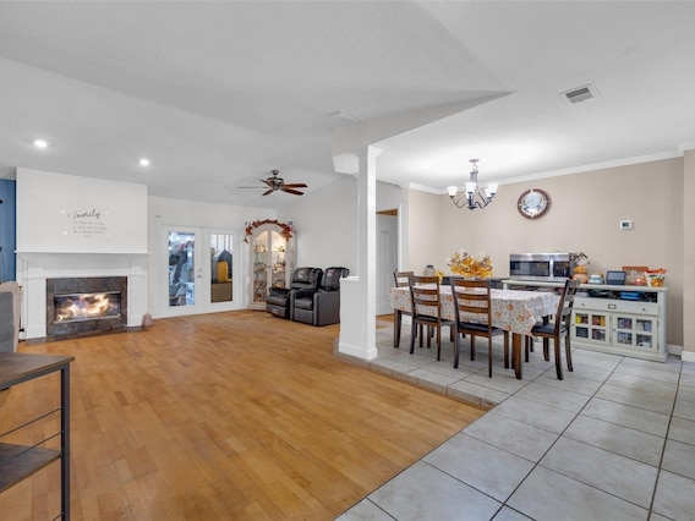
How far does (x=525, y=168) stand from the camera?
200 inches

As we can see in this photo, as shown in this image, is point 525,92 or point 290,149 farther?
point 290,149

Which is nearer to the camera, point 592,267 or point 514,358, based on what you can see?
point 514,358

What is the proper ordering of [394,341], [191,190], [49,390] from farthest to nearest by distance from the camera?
[191,190], [394,341], [49,390]

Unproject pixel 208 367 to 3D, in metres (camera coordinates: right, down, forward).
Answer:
(-1.56, 1.20, 3.84)

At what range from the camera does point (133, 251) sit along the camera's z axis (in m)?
5.81

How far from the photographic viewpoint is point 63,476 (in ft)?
4.34

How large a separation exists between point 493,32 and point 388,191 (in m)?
4.37

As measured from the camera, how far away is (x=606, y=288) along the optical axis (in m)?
4.33

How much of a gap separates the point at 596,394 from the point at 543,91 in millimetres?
2552

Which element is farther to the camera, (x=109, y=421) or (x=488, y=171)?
(x=488, y=171)

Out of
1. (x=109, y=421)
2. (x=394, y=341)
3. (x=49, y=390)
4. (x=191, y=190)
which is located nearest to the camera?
(x=109, y=421)

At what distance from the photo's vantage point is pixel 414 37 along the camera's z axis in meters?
2.34

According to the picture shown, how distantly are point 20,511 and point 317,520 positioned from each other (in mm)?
1458

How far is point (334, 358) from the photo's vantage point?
4205 millimetres

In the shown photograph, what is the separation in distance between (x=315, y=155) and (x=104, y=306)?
4.33 metres

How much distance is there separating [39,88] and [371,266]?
3794 millimetres

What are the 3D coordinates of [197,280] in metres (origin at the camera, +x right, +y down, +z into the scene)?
(-3.24, 0.43, 7.36)

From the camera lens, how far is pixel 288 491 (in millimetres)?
1850

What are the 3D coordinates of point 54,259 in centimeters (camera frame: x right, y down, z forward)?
(-454, -1, 518)

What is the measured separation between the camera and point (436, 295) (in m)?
3.87

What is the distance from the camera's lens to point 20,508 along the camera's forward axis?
5.44 feet

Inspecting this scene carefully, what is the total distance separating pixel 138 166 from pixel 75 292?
2252 millimetres
